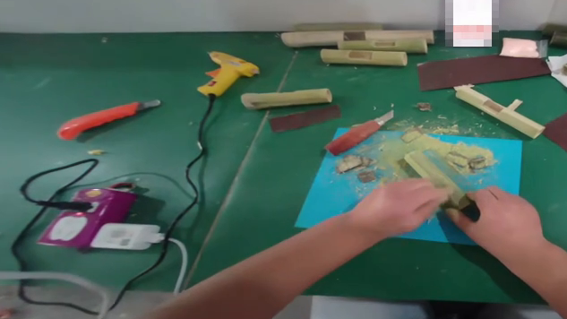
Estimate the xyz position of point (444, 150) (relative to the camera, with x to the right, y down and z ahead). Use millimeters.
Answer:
(208, -20, 381)

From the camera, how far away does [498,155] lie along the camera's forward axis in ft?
1.097

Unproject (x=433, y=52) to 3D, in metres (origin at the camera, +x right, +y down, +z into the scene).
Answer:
(0.246, -0.276, 0.500)

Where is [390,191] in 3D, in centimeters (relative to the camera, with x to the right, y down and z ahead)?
(10.1, 4.7, 31.1)

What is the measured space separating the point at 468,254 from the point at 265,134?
407 mm

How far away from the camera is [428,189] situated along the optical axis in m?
0.306

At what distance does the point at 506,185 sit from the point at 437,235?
0.435 ft

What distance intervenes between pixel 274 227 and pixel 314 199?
70mm

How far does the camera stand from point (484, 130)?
364mm

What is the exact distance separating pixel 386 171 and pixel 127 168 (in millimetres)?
416

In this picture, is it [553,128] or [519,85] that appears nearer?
[553,128]

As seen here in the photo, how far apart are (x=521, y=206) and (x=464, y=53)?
1.338 ft

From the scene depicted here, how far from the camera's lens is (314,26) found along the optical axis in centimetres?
62.3

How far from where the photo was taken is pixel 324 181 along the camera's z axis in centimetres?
46.0

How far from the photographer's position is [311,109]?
551 mm

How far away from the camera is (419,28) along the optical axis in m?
0.495

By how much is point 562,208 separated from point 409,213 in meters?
0.209

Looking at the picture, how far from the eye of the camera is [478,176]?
0.336 metres

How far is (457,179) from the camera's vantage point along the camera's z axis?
13.82 inches
